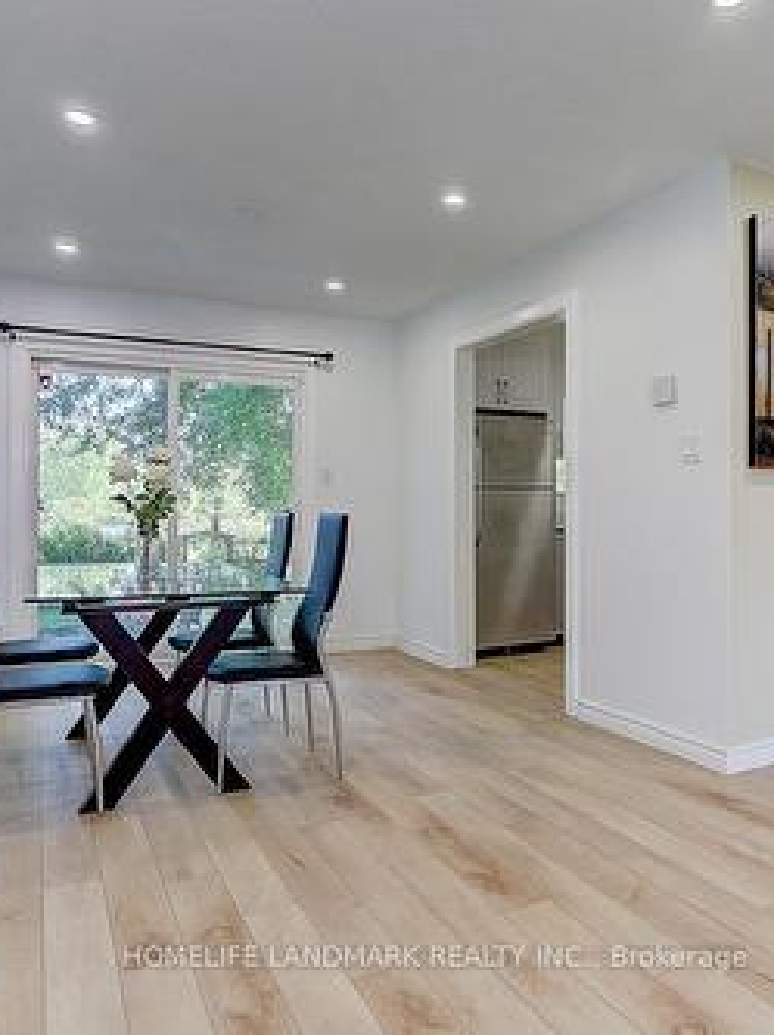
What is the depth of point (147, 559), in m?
3.243
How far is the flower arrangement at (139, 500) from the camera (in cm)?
325.4
